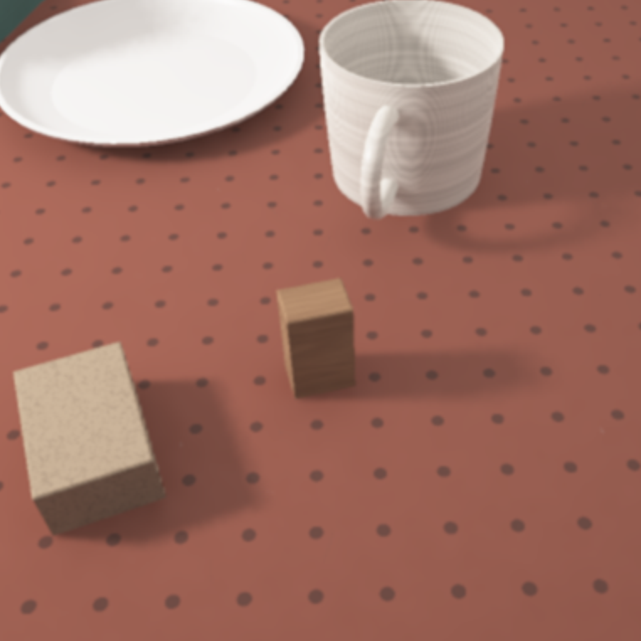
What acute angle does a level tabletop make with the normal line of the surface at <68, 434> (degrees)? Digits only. 90
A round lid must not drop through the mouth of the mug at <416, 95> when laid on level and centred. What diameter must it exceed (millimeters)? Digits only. 95
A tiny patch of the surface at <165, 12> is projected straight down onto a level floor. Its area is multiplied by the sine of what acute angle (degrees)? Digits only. 64
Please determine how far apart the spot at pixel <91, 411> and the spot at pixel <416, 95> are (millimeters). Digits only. 216
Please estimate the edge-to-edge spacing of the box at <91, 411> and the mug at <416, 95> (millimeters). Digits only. 136
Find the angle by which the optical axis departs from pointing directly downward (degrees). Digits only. 45
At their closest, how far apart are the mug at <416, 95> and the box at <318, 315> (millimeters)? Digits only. 65
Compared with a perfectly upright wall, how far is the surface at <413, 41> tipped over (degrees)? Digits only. 2
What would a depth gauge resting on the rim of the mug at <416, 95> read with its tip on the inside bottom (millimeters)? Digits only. 78
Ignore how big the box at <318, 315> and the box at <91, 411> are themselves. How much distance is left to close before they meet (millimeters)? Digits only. 66
